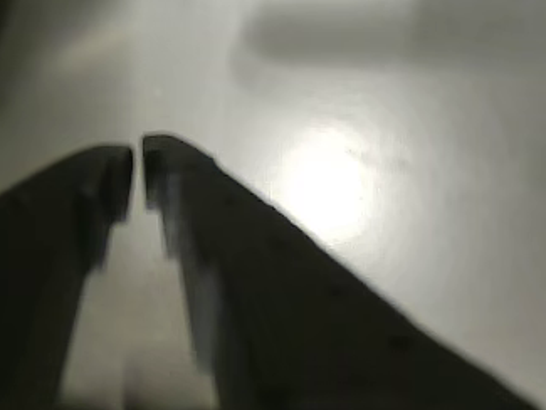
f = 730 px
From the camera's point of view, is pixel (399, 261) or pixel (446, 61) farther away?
Pixel (399, 261)

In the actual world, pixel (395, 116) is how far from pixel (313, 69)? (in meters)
0.018 meters

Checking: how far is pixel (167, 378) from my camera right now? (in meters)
0.203 meters

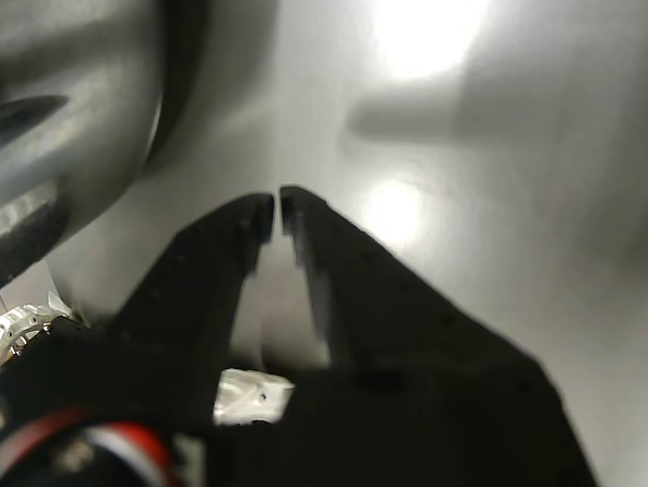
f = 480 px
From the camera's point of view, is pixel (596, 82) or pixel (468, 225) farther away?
Pixel (468, 225)

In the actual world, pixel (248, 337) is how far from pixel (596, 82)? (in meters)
0.184 meters

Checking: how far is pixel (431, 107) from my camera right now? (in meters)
0.121 meters

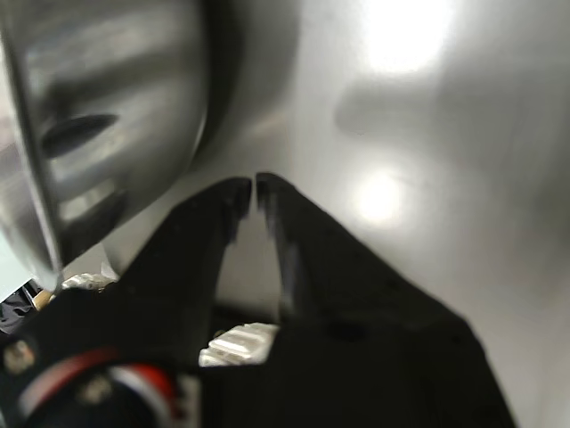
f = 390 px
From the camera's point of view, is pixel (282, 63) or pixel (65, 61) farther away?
Pixel (282, 63)

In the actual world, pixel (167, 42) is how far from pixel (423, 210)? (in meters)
0.117 meters

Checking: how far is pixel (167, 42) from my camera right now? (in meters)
0.124 meters

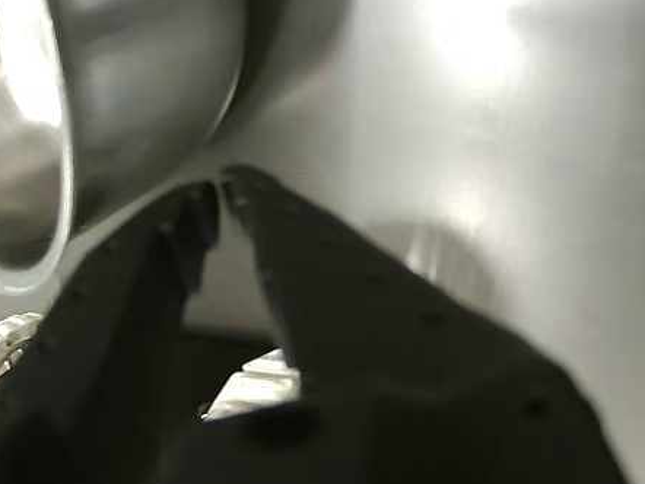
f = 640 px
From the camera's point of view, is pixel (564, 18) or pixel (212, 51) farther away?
Pixel (212, 51)

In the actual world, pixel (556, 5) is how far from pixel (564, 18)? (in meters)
0.004 meters

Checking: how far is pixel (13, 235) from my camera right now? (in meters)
0.250 meters

